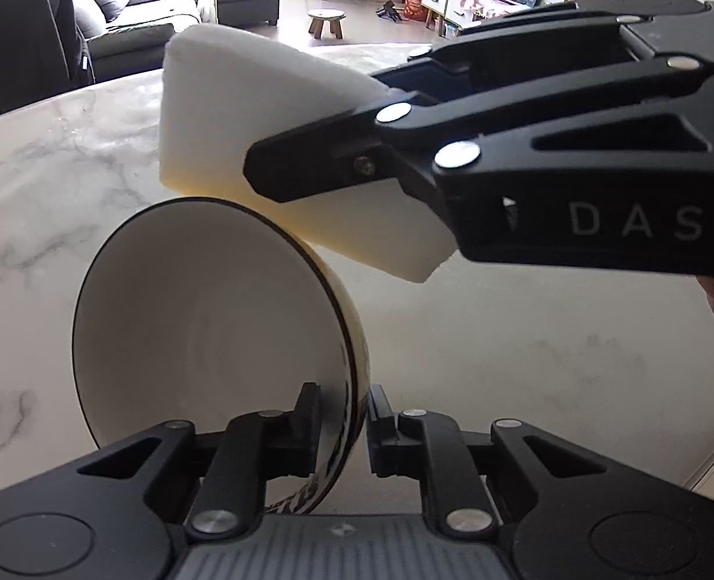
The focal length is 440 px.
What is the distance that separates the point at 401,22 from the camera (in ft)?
10.24

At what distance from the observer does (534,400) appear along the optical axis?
211mm

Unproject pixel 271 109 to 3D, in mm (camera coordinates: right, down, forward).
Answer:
(-24, -51, 112)

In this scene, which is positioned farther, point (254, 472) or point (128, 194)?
point (128, 194)

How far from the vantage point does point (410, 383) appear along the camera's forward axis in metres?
0.21

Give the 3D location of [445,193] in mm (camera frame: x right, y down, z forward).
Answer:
(15, -16, 71)

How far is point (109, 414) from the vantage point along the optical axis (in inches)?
5.46

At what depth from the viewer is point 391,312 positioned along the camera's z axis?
0.24 meters

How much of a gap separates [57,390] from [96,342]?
0.08 meters

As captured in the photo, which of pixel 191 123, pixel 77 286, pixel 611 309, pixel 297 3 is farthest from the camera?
pixel 297 3

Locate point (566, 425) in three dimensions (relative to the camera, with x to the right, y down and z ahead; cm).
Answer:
(11.1, 7.1, 20.2)

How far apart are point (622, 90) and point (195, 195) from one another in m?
0.13

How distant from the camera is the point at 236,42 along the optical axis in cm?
10.3

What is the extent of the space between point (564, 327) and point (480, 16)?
2.94 metres

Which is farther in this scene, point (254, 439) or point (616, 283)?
point (616, 283)

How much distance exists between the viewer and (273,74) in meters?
0.11

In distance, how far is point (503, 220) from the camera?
0.224ft

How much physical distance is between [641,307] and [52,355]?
1.249ft

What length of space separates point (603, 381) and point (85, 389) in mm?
263

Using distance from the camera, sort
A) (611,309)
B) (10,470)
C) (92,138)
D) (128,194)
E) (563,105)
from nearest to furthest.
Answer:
(563,105), (10,470), (611,309), (128,194), (92,138)

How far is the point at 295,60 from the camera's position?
0.10 m

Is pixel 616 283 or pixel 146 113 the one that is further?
pixel 146 113

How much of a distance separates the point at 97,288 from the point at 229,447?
0.09m
